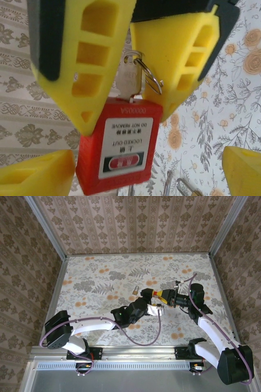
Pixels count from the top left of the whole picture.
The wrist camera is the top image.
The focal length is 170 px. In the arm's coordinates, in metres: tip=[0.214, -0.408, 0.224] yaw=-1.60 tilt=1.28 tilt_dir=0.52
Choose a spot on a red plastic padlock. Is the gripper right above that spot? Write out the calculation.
Red plastic padlock: at (118, 155)
Going straight down, the gripper lands at: (147, 156)
Gap right in the picture ≈ 0.002 m
Gap up in the picture ≈ -0.001 m
Picture right, in the arm's axes = (cos(yaw), sin(yaw)) = (cos(-1.60), sin(-1.60)) = (-0.029, -1.000)
Picture up, in the arm's axes = (-sin(yaw), cos(yaw)) = (1.000, -0.029)
Move = gap right × picture right + gap up × picture up = 0.002 × (-0.029, -1.000) + (-0.001) × (1.000, -0.029) = (-0.001, -0.002) m
Target = tip + move = (0.214, -0.408) + (-0.001, -0.002) = (0.213, -0.410) m
Distance to move = √((-0.001)² + (-0.002)²) = 0.002 m
Lined up (within 0.02 m)? 0.002 < 0.02, so yes
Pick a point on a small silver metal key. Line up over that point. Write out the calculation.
Small silver metal key: at (130, 81)
Going straight down, the gripper lands at: (147, 156)
Gap right in the picture ≈ 0.017 m, ignoring height (the point only appears left of the landing spot because of the viewpoint)
Gap up in the picture ≈ 0.033 m
Picture right, in the arm's axes = (cos(yaw), sin(yaw)) = (cos(-1.60), sin(-1.60)) = (-0.029, -1.000)
Picture up, in the arm's axes = (-sin(yaw), cos(yaw)) = (1.000, -0.029)
Move = gap right × picture right + gap up × picture up = 0.017 × (-0.029, -1.000) + 0.033 × (1.000, -0.029) = (0.033, -0.018) m
Target = tip + move = (0.214, -0.408) + (0.033, -0.018) = (0.247, -0.426) m
Distance to move = √(0.033² + (-0.018)²) = 0.038 m
Lined up already (within 0.02 m)? 0.038 ≥ 0.02, so no
